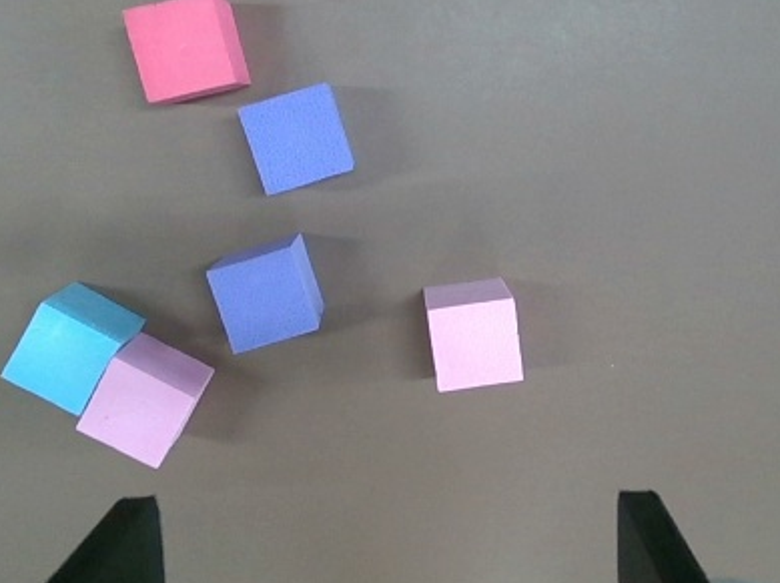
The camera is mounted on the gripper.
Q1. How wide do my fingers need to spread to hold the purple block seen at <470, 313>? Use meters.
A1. roughly 0.058 meters

